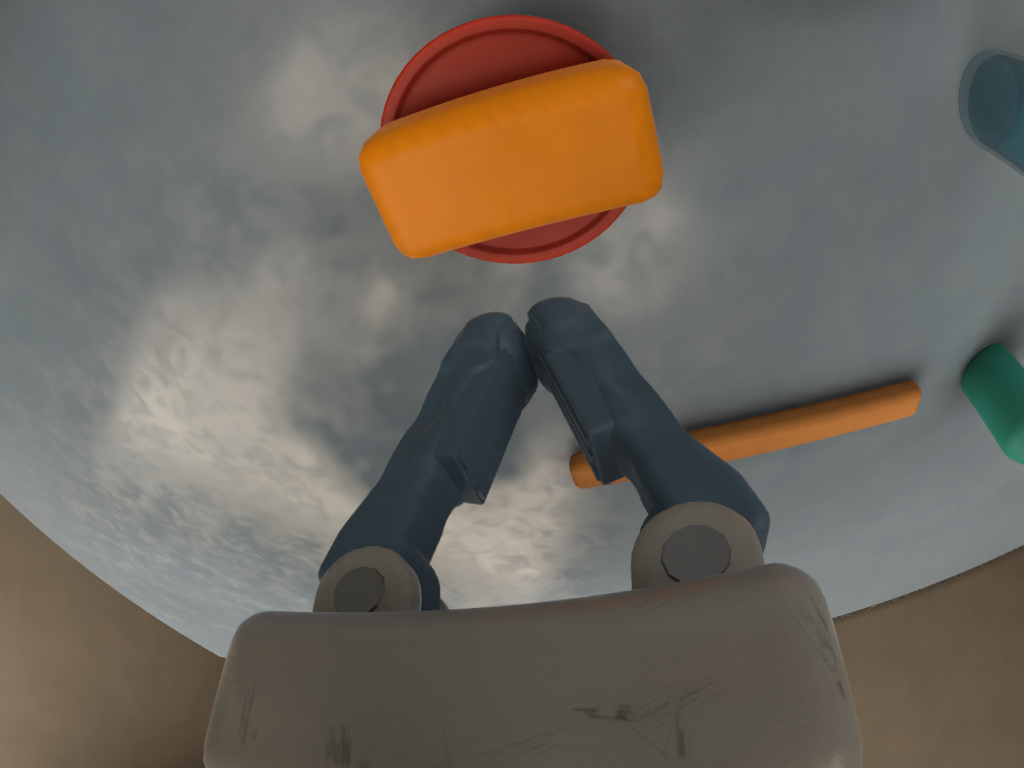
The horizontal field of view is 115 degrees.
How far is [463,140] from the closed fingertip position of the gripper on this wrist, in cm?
7.2

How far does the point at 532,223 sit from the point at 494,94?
46 millimetres

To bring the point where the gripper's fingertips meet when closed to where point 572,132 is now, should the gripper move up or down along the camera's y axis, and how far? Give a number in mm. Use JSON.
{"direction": "up", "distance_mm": 67}

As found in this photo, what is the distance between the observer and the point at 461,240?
171 mm

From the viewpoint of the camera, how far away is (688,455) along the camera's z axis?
76 millimetres

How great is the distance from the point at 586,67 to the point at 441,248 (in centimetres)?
8.0

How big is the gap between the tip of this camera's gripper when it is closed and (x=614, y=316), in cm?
19.5

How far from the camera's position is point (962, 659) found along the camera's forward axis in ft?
6.805

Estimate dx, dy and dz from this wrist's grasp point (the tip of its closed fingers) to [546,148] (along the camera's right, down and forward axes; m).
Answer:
(0.006, -0.063, 0.025)

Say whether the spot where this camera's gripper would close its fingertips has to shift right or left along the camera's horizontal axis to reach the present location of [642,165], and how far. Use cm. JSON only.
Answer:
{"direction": "right", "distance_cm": 3.7}

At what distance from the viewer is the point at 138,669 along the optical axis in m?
2.154

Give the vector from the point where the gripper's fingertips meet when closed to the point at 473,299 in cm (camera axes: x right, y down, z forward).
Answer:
(-2.8, -4.0, 17.9)

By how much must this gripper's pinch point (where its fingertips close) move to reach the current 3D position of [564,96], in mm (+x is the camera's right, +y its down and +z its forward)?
(11, -76, 14)

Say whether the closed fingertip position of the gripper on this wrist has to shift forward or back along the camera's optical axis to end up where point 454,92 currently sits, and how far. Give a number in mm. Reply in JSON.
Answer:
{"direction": "forward", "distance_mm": 45}

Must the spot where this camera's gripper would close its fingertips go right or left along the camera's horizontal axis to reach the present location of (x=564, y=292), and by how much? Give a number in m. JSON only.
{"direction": "right", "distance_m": 0.026}

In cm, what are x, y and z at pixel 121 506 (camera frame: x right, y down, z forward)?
(-49.8, 15.6, 50.5)

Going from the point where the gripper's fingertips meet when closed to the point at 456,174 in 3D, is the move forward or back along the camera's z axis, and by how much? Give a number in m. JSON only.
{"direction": "forward", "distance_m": 0.031}

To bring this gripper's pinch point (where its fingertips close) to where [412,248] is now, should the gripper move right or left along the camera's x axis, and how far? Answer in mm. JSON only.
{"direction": "left", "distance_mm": 40}

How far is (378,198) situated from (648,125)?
0.092 metres

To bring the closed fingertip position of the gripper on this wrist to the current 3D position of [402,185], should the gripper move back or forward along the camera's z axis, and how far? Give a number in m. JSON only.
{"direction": "forward", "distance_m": 0.034}
